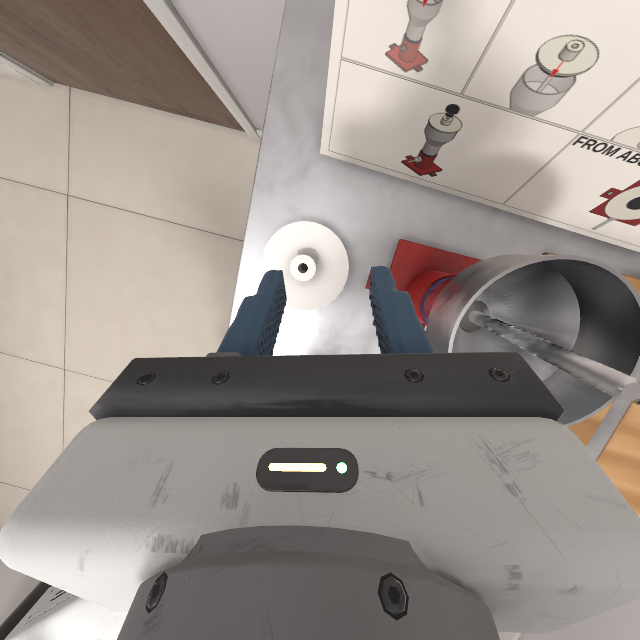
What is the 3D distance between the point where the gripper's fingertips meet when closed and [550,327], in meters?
0.163

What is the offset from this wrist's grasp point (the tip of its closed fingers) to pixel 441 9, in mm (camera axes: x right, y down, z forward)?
(75, -180, 18)

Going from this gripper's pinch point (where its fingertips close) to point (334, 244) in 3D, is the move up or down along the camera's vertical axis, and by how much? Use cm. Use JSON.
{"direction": "up", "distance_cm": 6.8}

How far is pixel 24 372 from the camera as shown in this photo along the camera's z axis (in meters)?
1.412

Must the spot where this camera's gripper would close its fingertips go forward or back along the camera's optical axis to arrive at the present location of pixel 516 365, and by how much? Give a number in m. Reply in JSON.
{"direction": "back", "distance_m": 0.091}

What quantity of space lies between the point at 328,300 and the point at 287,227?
9.9 centimetres

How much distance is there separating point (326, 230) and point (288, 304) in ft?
0.329

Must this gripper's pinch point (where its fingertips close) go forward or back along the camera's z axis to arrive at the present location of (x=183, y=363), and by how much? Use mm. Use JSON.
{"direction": "back", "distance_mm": 83}

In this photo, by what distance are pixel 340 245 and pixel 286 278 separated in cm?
7.6

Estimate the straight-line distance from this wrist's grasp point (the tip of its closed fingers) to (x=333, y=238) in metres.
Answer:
0.181

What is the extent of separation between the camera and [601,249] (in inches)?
12.64

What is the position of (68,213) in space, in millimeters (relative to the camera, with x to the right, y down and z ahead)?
(-1090, -462, 1205)

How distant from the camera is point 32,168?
1.170 m

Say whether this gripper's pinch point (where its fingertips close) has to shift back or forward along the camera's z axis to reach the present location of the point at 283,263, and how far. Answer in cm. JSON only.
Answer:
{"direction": "forward", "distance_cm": 17.5}

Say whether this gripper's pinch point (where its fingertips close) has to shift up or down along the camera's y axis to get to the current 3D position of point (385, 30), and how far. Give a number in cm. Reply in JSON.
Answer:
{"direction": "up", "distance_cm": 18.5}

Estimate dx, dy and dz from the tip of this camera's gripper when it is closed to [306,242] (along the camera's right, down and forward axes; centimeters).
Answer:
(-2.0, -7.1, 16.7)

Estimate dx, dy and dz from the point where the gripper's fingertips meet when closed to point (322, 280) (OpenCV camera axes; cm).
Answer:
(-0.1, -2.7, 17.7)

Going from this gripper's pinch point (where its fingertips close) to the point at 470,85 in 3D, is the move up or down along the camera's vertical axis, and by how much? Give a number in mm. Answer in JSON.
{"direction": "up", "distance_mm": 159}

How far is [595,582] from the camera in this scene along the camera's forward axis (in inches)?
1.58

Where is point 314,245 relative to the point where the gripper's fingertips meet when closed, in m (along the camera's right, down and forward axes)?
(-0.011, -0.067, 0.168)
